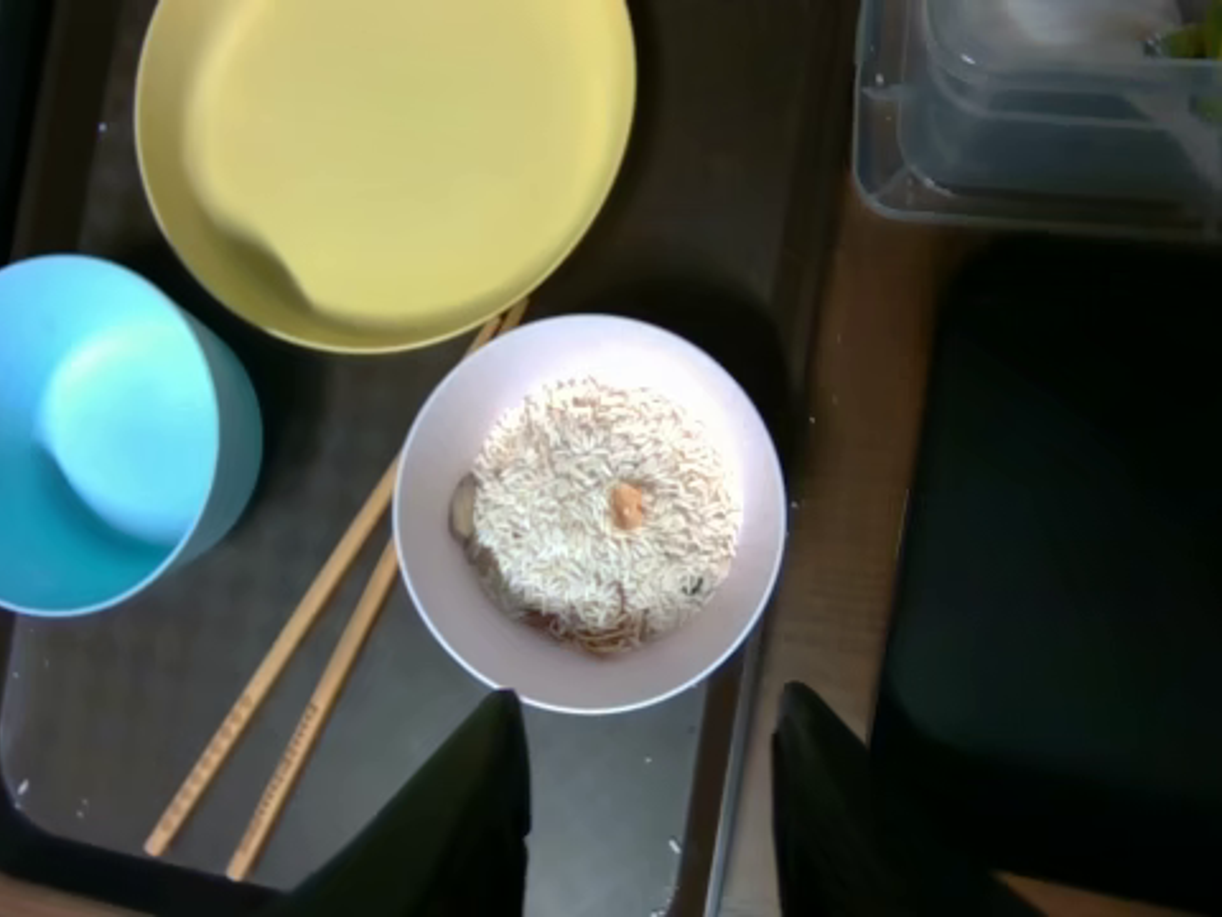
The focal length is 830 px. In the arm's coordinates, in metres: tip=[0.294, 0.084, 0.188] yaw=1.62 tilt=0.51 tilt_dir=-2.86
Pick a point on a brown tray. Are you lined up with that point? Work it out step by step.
Brown tray: at (90, 699)
Where the gripper would land: (704, 596)
Gap right in the picture ≈ -0.241 m
Gap up in the picture ≈ -0.047 m
Picture right, in the arm's axes = (cos(yaw), sin(yaw)) = (cos(1.62), sin(1.62)) = (-0.049, 0.999)
Picture up, in the arm's axes = (-sin(yaw), cos(yaw)) = (-0.999, -0.049)
Move = gap right * picture right + gap up * picture up = -0.241 * (-0.049, 0.999) + (-0.047) * (-0.999, -0.049) = (0.059, -0.238) m
New position = tip + move = (0.294, 0.084) + (0.059, -0.238) = (0.353, -0.154) m
Distance to move = sqrt(0.059^2 + (-0.238)^2) = 0.245 m
Lined up (within 0.02 m)? 0.245 >= 0.02, so no
